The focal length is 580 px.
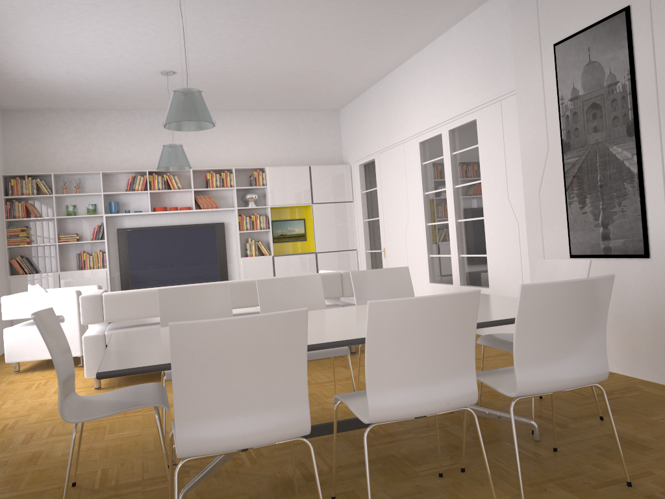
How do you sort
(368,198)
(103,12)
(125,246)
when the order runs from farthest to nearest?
(368,198), (125,246), (103,12)

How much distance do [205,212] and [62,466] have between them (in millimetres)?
6428

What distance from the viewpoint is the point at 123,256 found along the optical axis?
8.95 meters

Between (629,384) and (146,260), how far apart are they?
7.11 metres

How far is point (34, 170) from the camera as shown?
28.7ft

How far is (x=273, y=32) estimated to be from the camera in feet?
20.7

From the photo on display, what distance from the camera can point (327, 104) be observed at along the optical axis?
981cm

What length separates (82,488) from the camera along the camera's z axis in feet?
9.56

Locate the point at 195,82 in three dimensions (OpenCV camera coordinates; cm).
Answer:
(-190, -214, 795)

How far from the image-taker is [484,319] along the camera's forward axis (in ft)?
9.20

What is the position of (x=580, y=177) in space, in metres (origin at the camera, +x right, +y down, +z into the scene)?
(1.97, -0.48, 4.58)

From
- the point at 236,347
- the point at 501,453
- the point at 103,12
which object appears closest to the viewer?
the point at 236,347

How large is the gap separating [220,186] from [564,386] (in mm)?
7550

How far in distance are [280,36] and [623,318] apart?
453cm

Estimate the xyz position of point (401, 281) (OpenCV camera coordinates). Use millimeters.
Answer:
(517, 329, 4348)

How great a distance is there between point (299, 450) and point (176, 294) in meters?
1.34

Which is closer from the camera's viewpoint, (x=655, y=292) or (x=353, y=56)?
(x=655, y=292)

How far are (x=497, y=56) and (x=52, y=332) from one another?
4842 millimetres

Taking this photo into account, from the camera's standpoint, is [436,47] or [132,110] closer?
[436,47]

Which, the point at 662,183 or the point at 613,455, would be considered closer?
the point at 613,455

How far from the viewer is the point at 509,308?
3.13 meters

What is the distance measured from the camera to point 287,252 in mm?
9849

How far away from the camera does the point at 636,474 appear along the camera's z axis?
8.56 ft
